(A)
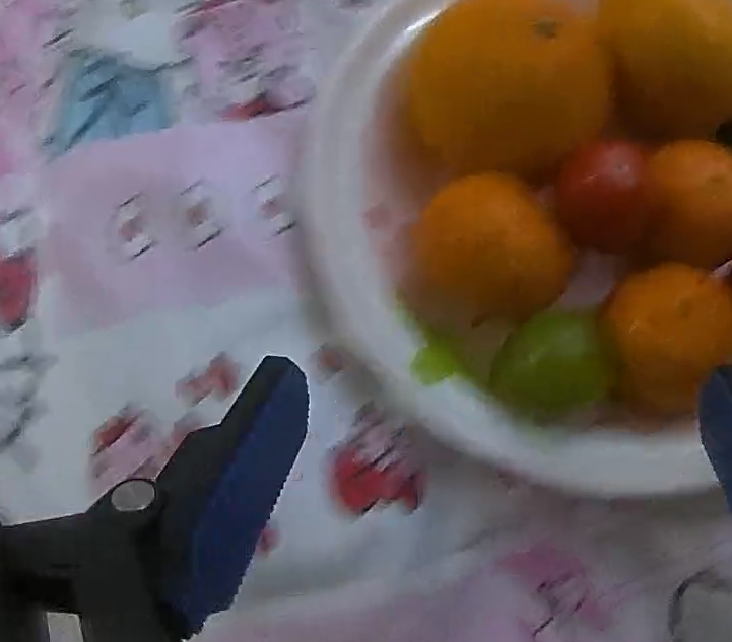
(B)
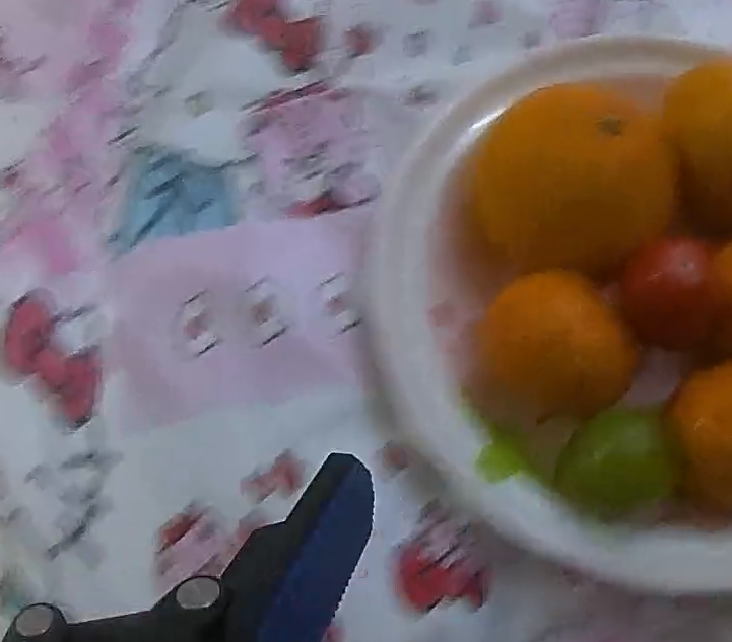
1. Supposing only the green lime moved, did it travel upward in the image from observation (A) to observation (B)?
No
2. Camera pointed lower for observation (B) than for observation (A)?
No
